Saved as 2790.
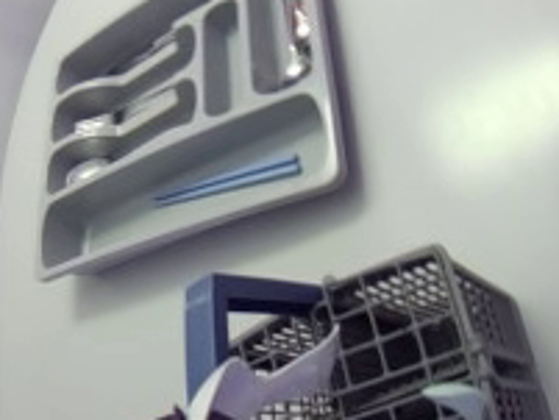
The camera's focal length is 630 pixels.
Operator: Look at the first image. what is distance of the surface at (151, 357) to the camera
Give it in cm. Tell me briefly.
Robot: It's roughly 56.4 cm from the lens.
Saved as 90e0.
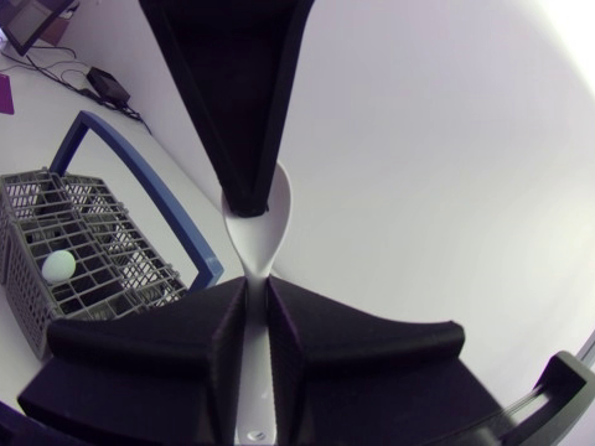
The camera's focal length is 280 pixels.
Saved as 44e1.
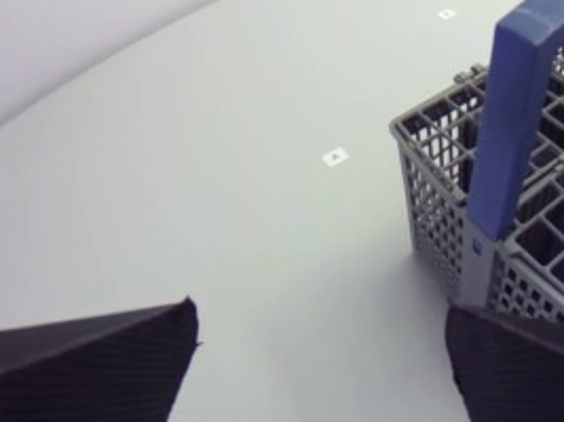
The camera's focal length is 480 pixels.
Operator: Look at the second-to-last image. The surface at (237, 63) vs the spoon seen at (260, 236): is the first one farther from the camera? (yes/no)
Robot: No
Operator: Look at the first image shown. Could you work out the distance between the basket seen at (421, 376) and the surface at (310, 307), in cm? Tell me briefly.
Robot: ~6.5 cm
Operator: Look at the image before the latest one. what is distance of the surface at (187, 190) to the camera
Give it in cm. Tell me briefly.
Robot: I'd estimate 77.4 cm.
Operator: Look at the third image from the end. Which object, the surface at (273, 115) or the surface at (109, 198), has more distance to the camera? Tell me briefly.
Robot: the surface at (109, 198)
